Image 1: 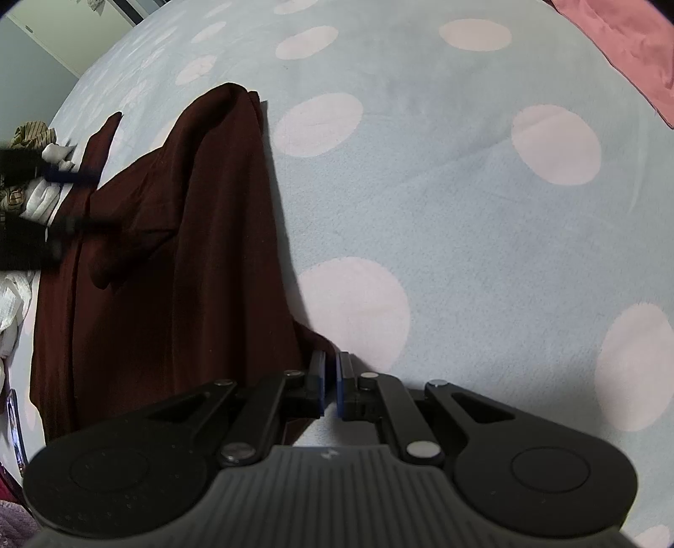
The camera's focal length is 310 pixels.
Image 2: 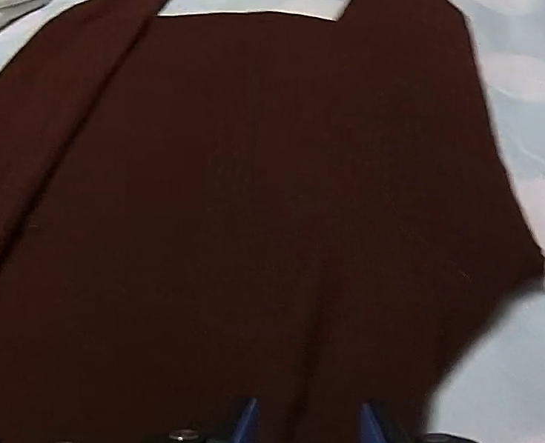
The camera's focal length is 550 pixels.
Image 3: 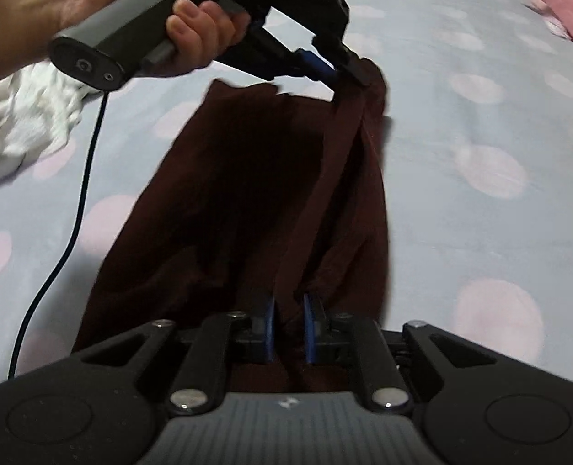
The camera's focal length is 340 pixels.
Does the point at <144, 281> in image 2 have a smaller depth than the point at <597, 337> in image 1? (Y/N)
N
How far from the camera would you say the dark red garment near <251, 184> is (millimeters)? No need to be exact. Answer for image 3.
Approx. 273 millimeters
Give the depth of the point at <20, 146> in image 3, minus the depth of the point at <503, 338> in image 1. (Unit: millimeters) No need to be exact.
208 millimeters
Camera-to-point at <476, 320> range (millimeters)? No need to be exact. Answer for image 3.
Approx. 200 millimeters
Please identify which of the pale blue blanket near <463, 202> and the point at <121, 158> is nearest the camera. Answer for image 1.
The pale blue blanket near <463, 202>
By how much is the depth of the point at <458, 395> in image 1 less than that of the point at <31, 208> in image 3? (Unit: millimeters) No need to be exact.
234 millimeters
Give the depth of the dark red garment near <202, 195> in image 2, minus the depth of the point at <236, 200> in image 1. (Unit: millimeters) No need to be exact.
101 millimeters
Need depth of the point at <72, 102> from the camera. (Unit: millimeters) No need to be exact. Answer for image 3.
Approx. 403 millimeters
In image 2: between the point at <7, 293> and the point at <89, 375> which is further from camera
The point at <7, 293>
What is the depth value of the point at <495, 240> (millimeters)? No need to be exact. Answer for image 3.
Approx. 230 millimeters
